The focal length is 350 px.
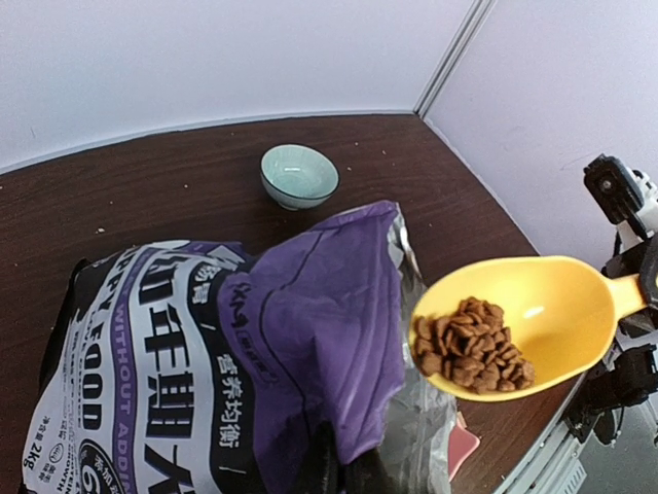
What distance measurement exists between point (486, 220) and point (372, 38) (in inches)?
17.28

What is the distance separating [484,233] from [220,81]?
560 millimetres

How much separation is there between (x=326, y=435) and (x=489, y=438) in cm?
41.5

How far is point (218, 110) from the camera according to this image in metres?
0.566

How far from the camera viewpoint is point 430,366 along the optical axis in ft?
0.386

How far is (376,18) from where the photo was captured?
1.850 feet

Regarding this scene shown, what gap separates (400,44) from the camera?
0.650m

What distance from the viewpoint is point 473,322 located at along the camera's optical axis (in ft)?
0.422

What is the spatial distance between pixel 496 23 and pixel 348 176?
0.539 metres

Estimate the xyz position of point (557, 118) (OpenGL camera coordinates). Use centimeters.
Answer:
(47.0, 29.5, -59.7)

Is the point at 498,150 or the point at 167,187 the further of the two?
the point at 498,150

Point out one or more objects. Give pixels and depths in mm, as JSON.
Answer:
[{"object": "yellow scoop", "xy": [545, 309], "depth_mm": 157}, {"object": "empty pale blue bowl", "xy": [298, 175], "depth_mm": 502}, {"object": "purple-and-white bag", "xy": [298, 340], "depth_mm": 95}]

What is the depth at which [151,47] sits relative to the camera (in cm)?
40.0

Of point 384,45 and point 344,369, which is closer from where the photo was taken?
point 344,369

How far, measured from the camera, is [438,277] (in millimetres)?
518

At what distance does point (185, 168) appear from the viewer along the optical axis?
18.83 inches

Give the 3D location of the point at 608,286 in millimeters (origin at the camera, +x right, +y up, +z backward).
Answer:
(142, -15, -143)

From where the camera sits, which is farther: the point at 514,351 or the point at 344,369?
the point at 514,351
